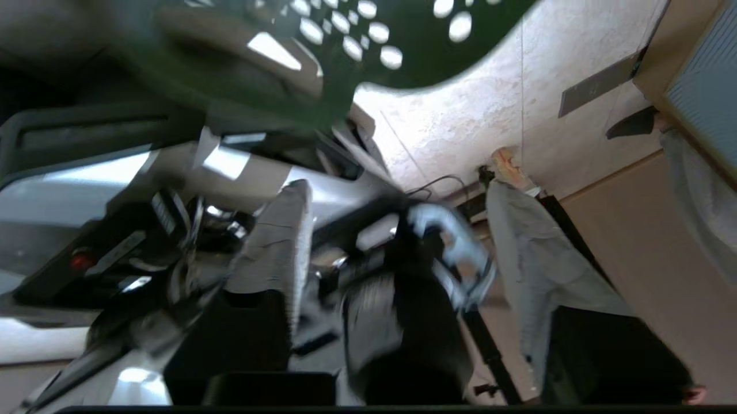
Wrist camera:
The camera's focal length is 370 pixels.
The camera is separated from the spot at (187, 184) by 0.396 m.
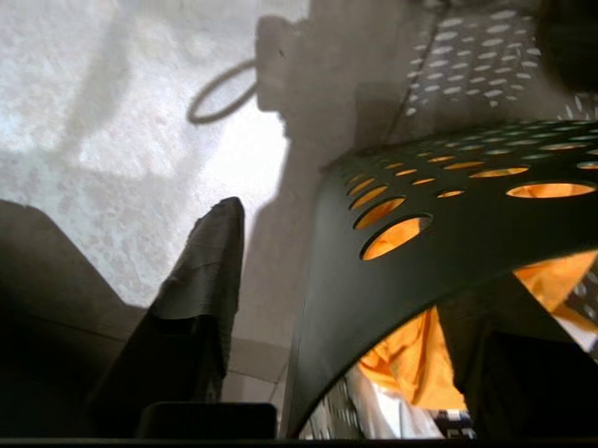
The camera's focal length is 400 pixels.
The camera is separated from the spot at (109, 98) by 0.368 m.
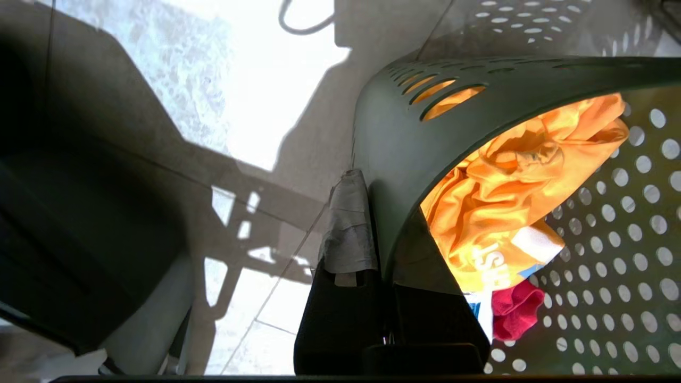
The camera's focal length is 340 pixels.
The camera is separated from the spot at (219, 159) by 0.433 m.
